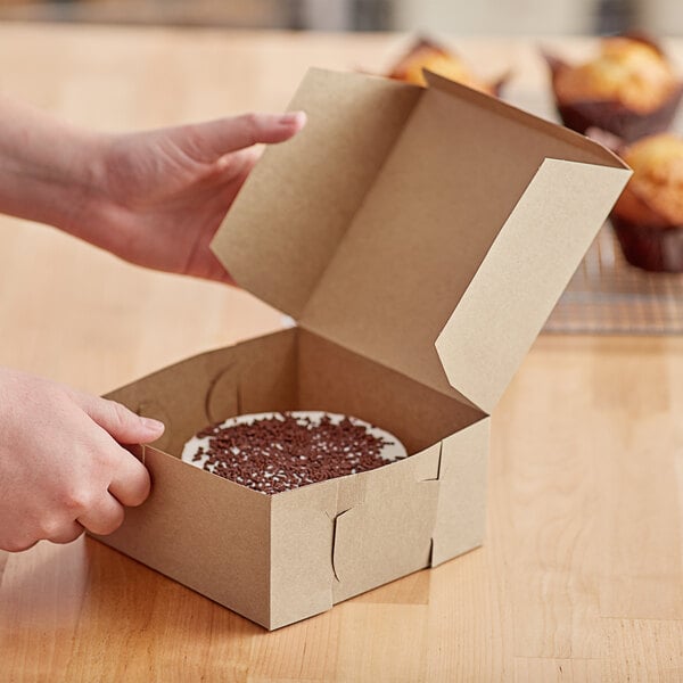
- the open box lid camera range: 119.5 cm.
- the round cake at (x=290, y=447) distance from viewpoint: 113.4 cm.
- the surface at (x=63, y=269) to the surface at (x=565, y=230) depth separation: 37.6 cm.
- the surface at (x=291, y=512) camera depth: 102.4 cm.
